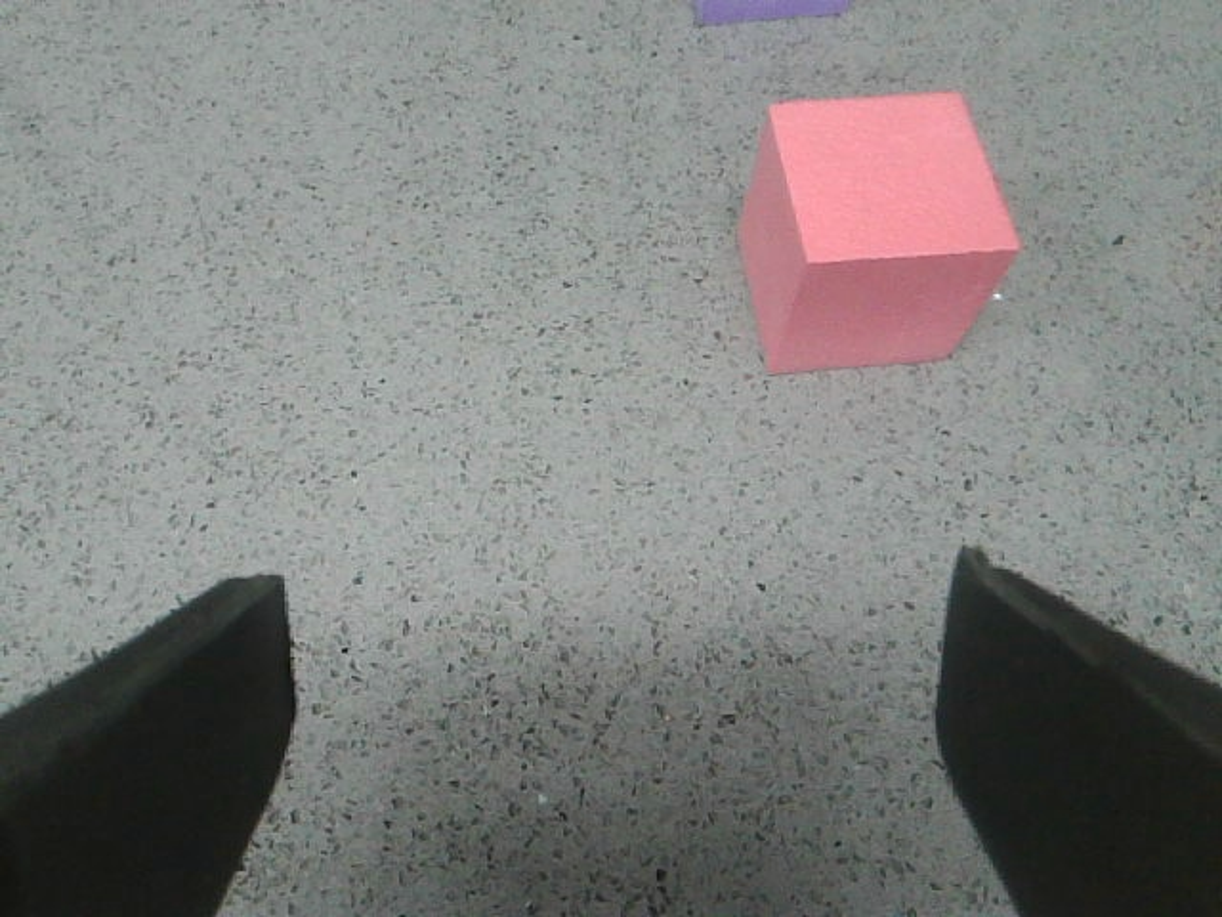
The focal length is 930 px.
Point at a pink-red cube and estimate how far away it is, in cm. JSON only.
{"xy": [875, 230], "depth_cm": 25.6}
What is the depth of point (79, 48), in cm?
35.7
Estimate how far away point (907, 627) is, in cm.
26.1
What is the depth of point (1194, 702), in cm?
7.7
